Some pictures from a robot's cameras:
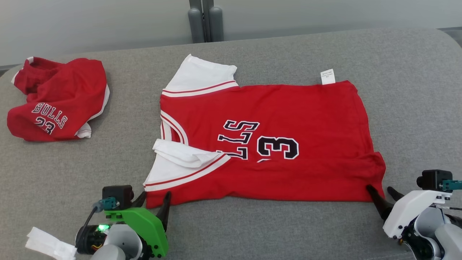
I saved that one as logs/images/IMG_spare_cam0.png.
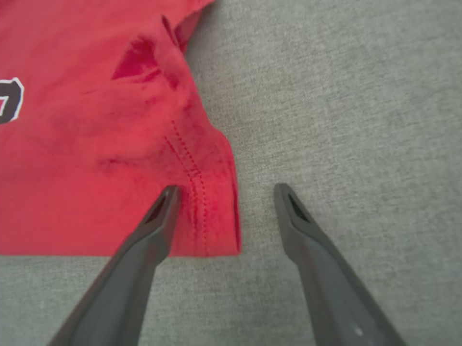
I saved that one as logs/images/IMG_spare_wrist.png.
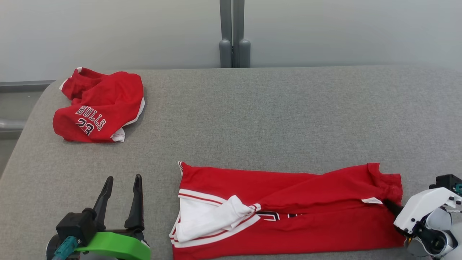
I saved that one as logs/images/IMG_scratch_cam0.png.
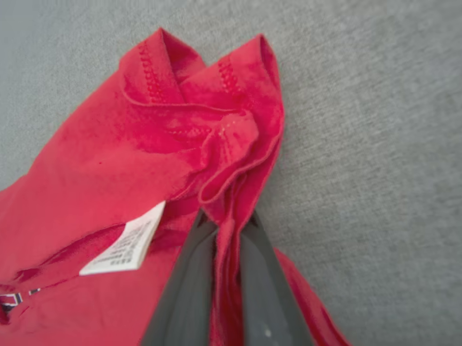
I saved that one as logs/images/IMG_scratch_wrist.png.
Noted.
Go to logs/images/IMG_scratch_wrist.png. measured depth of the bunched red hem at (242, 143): 3.5 in
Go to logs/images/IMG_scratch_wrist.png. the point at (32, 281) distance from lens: 5.8 in
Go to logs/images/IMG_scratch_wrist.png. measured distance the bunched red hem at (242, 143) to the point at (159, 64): 2.0 in
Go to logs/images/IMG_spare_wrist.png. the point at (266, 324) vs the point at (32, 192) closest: The point at (266, 324)
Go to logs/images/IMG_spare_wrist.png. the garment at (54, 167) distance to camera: 5.0 in
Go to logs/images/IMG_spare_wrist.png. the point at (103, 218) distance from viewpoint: 4.7 in
